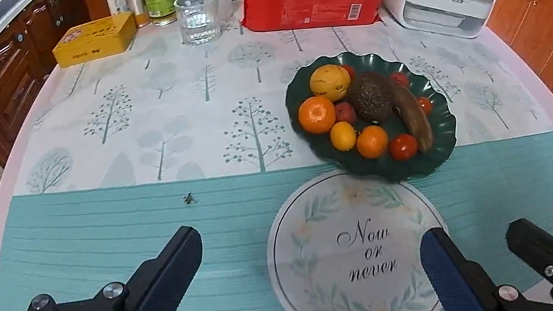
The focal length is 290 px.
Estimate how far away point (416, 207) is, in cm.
32.4
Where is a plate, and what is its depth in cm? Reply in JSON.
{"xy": [442, 122], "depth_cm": 38.7}
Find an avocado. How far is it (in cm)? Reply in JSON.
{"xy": [368, 94], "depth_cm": 35.7}
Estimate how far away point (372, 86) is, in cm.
35.9
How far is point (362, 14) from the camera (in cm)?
55.5
